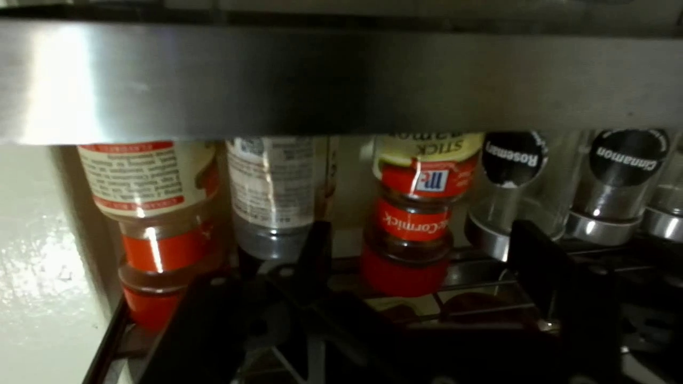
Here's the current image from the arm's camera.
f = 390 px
measured distance the shelf seen at (341, 86) to the similar orange bottle seen at (160, 250)	10.0 cm
nearer the camera, the shelf seen at (341, 86) or the grey-capped jar seen at (275, 213)	the shelf
pixel (161, 199) camera range	13.3 cm
the Rosemary jar seen at (515, 176) depth estimate	16.2 cm
depth to pixel (37, 318)	17.9 cm
nearer of pixel (594, 135) and pixel (197, 155)	pixel (197, 155)
the Rosemary jar seen at (515, 176) ↔ the grey-capped jar seen at (275, 213) distance	9.9 cm
spatial distance pixel (37, 318) to pixel (172, 28)	17.2 cm
